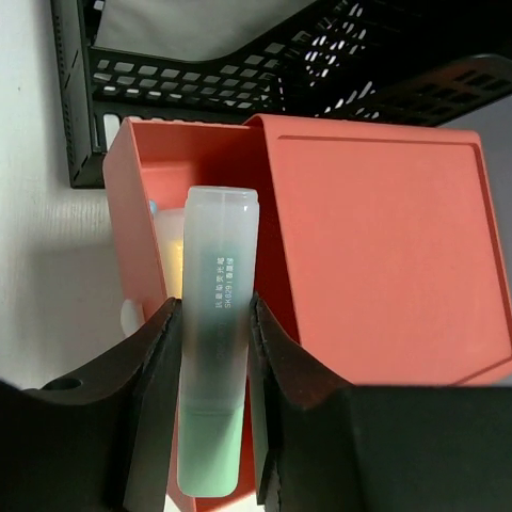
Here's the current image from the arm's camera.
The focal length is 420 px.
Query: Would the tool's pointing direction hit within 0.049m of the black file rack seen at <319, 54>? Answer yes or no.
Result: no
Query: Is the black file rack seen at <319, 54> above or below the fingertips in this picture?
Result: above
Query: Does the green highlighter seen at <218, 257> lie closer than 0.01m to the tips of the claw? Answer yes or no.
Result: no
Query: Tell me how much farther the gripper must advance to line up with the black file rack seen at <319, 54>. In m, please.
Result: 0.313m
